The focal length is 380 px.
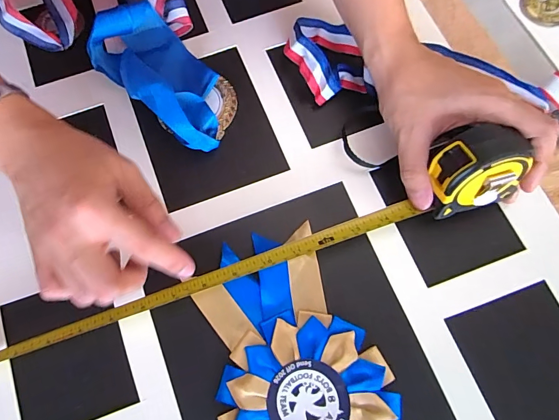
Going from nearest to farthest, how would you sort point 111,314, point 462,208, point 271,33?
point 111,314 → point 462,208 → point 271,33

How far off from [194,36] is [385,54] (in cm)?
18.6

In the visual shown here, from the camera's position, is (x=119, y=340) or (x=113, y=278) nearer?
(x=113, y=278)

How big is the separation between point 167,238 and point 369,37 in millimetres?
225

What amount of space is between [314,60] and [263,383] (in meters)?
0.271

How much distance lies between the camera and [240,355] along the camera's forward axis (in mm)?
293

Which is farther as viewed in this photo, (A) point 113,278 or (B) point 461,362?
(B) point 461,362

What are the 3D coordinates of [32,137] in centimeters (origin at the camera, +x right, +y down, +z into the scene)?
(-16.6, -4.9, 23.9)

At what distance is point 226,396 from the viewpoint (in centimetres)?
28.3

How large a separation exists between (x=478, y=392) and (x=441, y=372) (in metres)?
0.028

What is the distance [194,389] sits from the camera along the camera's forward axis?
0.934 feet

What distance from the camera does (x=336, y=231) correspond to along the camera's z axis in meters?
0.316

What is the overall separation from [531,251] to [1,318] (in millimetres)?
434

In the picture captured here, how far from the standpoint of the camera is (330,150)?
34.6 cm

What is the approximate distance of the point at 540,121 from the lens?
286 mm

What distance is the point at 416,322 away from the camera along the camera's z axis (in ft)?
1.030

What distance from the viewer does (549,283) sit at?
1.088ft

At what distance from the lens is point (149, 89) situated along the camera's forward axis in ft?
0.998

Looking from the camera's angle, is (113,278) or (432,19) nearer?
(113,278)

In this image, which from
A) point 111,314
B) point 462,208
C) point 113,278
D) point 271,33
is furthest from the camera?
point 271,33

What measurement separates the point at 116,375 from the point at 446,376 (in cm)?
25.1

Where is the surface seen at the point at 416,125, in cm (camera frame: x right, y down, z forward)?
(10.4, -6.5, 30.8)

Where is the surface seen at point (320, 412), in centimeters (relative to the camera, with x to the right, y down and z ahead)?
(2.9, 15.0, 28.5)
